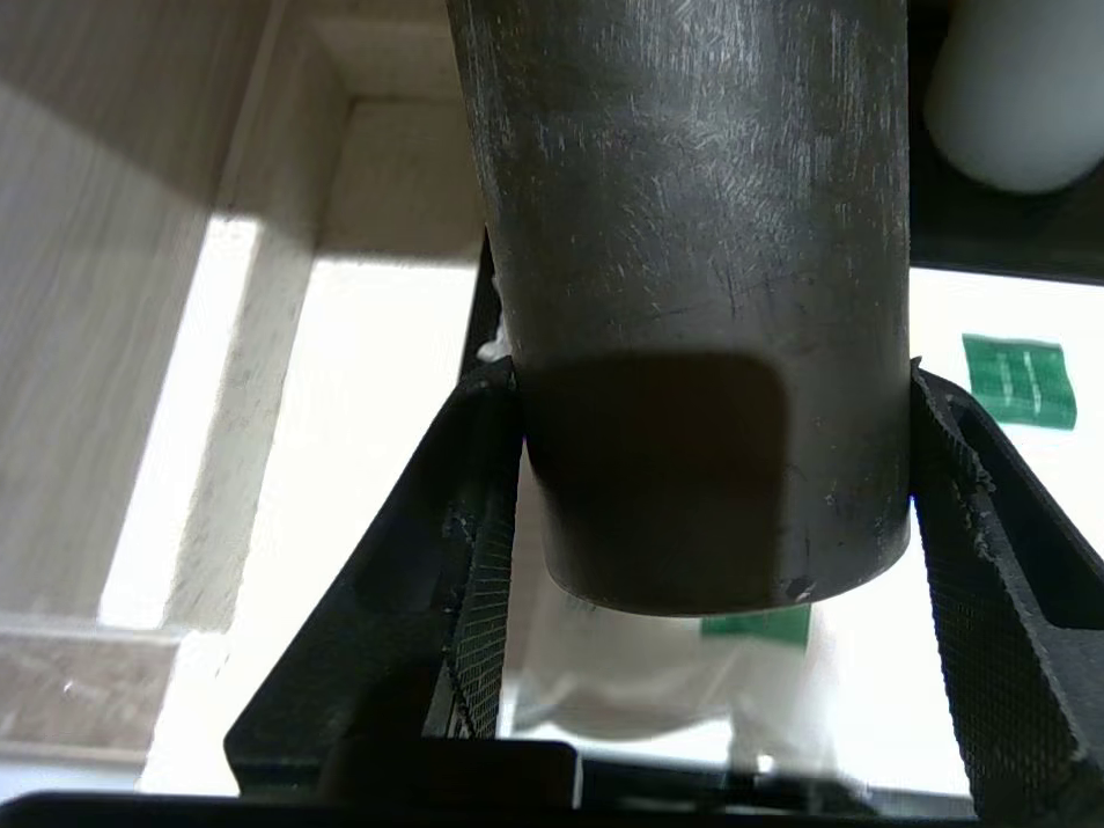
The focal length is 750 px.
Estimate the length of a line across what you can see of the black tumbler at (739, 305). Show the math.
Real span ≈ 6.0 cm
Edges: (504, 307), (905, 305)
Apparent span = sqrt((905 - 504)^2 + (307 - 305)^2) = 401 px
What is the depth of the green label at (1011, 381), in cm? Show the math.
Real span ≈ 2.9 cm
Edges: (970, 377), (1071, 388)
Apparent span = sqrt((1071 - 970)^2 + (388 - 377)^2) = 102 px
Distance = focal length * real span / apparent span = 750 * 2.9 / 102 = 21.3 cm
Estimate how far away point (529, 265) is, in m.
0.105
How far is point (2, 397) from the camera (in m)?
0.182
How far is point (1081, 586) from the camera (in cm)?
9.1
